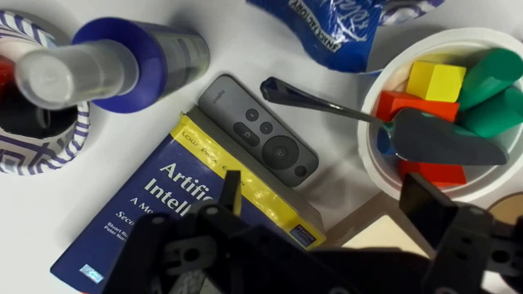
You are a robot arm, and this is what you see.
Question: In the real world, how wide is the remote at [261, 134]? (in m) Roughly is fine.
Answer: 0.05 meters

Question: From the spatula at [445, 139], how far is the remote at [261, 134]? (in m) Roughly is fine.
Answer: 0.17 meters

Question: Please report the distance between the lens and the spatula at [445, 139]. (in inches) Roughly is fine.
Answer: 10 inches

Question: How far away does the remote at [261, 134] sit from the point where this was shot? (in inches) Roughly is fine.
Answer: 12 inches

